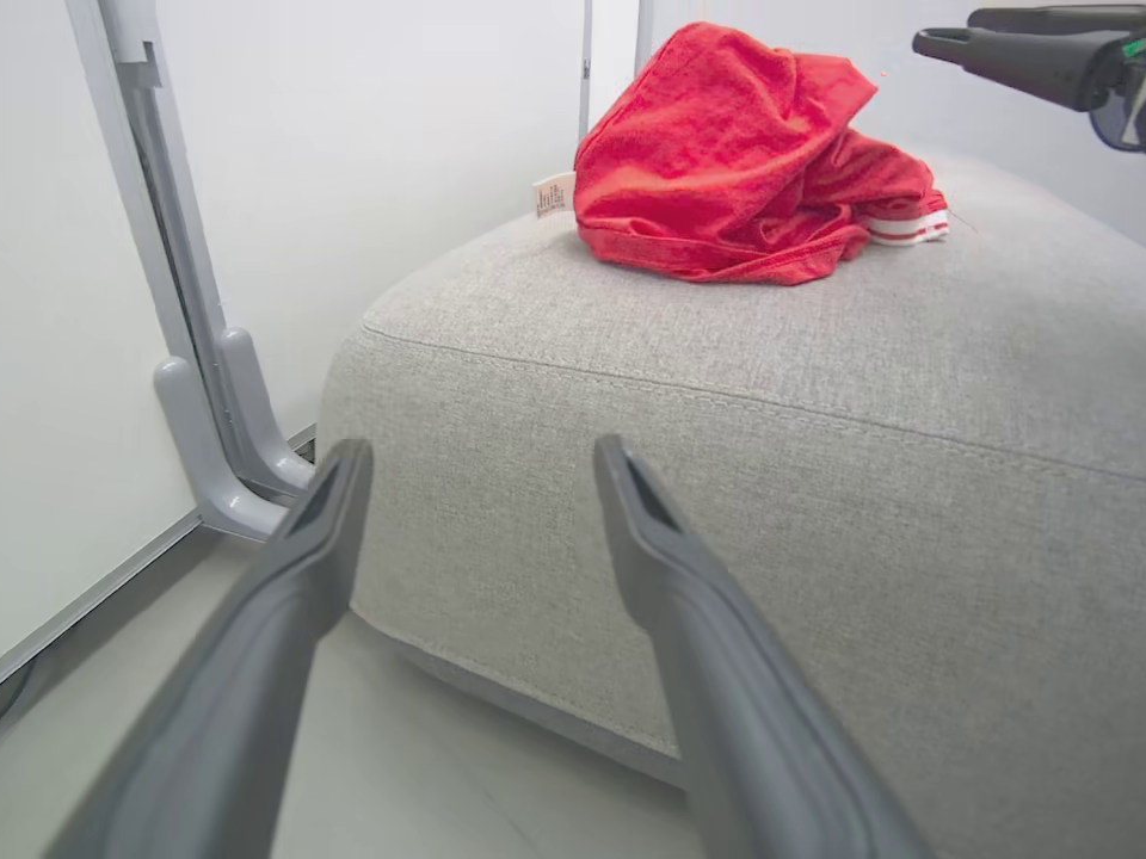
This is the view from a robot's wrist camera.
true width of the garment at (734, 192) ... 0.129 meters
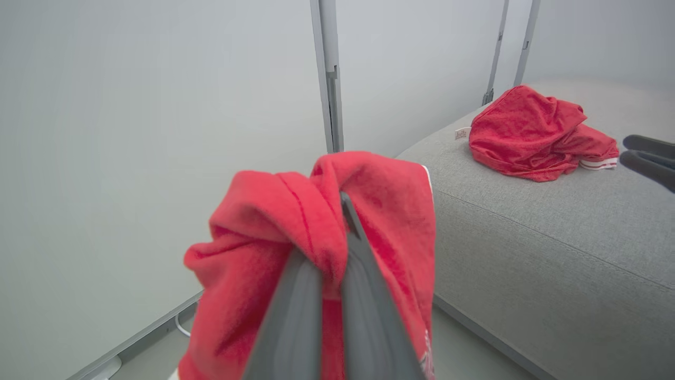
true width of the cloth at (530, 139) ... 0.134 meters
